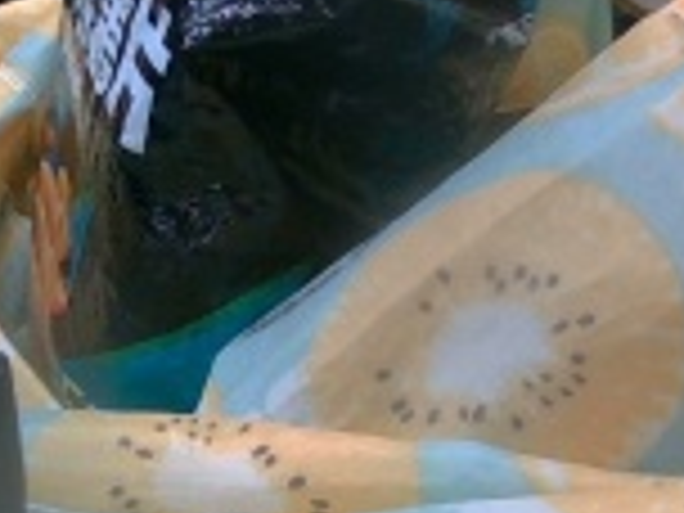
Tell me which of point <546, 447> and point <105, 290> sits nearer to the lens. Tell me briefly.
For point <546, 447> versus point <105, 290>, closer to the camera is point <546, 447>.
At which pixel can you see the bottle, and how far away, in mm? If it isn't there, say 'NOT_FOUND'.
NOT_FOUND
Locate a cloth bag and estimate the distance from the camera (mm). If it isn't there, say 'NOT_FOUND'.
<528, 461>, 108 mm
